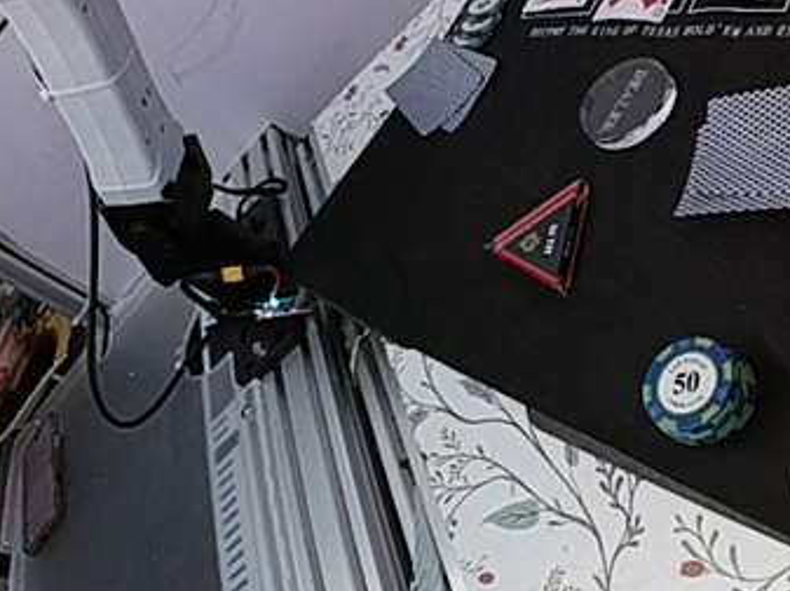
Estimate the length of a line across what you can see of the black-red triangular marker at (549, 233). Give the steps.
Actual size ≈ 6.0 cm
Edges: (526, 273), (581, 180)
Apparent size = sqrt((581 - 526)^2 + (273 - 180)^2) = 108 px
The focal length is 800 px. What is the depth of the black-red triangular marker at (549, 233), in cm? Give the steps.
Distance from the camera = focal length * actual size / apparent size = 800 * 6.0 / 108 = 44.4 cm
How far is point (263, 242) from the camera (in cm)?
61.7
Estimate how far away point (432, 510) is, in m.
0.401
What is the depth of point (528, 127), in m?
0.497
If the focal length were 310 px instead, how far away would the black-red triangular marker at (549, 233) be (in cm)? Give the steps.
Distance from the camera = focal length * actual size / apparent size = 310 * 6.0 / 108 = 17.2 cm
